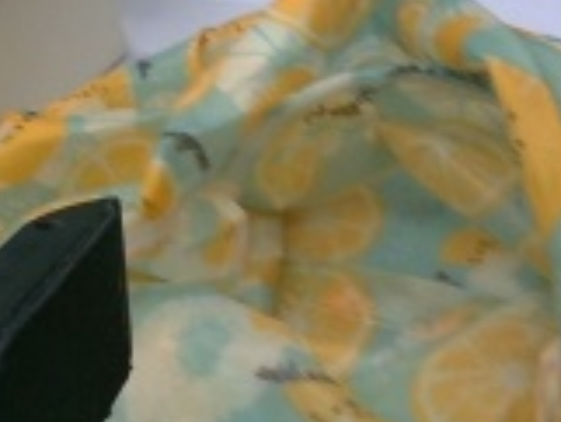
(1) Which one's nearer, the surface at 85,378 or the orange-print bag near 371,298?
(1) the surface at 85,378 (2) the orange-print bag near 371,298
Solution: (1) the surface at 85,378
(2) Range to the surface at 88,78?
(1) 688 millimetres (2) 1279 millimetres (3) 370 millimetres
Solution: (3) 370 millimetres
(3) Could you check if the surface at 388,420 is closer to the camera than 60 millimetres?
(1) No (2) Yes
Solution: (1) No
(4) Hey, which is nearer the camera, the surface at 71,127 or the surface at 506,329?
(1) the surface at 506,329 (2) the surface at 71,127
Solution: (1) the surface at 506,329
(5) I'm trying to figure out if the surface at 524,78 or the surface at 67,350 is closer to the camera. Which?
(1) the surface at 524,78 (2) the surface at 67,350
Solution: (2) the surface at 67,350
